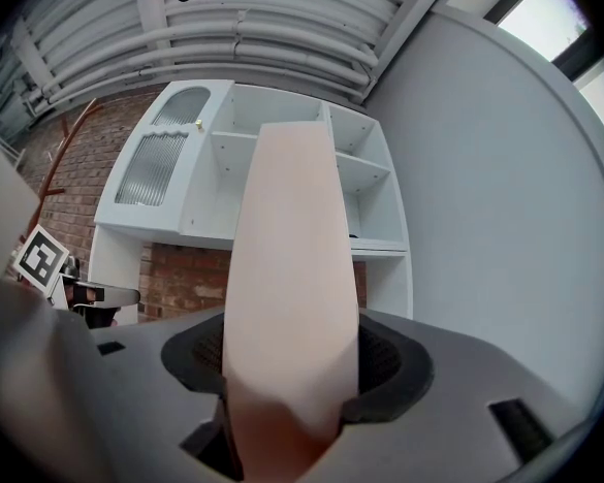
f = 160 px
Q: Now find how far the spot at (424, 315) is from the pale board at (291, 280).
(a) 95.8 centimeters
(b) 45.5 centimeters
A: a
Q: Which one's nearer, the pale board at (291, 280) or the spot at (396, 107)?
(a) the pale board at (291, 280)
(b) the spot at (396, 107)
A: a
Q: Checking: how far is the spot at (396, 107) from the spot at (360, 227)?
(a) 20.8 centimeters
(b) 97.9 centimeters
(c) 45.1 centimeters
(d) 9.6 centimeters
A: b
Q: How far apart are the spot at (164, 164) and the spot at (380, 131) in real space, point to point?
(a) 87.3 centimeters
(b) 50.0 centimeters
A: a
